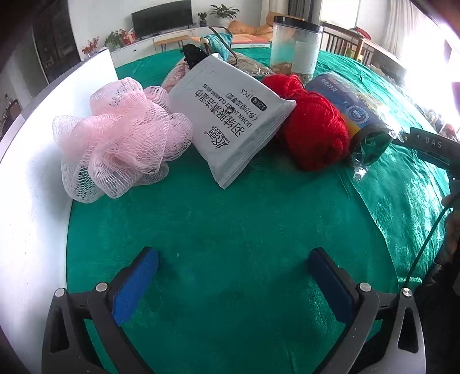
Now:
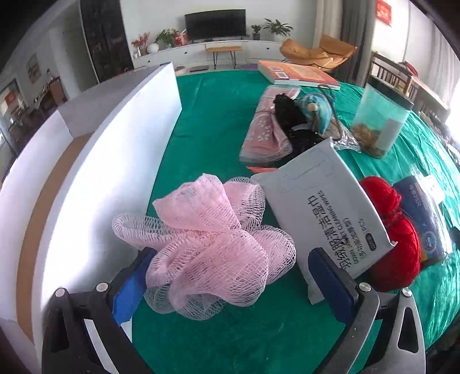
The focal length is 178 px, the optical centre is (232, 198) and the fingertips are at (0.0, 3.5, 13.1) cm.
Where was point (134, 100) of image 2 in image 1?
[75, 74]
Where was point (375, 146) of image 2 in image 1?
[292, 71]
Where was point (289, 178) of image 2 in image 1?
[182, 86]
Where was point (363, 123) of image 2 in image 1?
[283, 61]
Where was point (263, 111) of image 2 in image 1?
[179, 64]
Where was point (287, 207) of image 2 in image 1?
[182, 106]
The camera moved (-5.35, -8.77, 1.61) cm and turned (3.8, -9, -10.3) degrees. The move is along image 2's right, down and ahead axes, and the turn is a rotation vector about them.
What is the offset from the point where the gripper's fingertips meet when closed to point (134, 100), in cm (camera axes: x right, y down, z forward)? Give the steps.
Match in image 1: (75, 74)
Lens distortion: too large to triangulate
Depth by eye ≈ 13.8 cm
Right of the camera ≈ -9.7 cm
Down from the camera ≈ -9.7 cm
Offset = (right, down, depth) - fingertips = (-9.7, -9.7, 13.8) - (0.0, 3.5, 13.1) = (-9.7, -13.2, 0.7) cm
Between the fingers? no
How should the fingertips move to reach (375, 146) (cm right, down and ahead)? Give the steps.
Match in image 1: (292, 71)
Lens distortion: too large to triangulate
Depth by eye ≈ 19.5 cm
Right of the camera ≈ 21.6 cm
Down from the camera ≈ -7.8 cm
Offset = (right, down, depth) - fingertips = (21.6, -7.8, 19.5) - (0.0, 3.5, 13.1) = (21.6, -11.3, 6.4) cm
Between the fingers? no
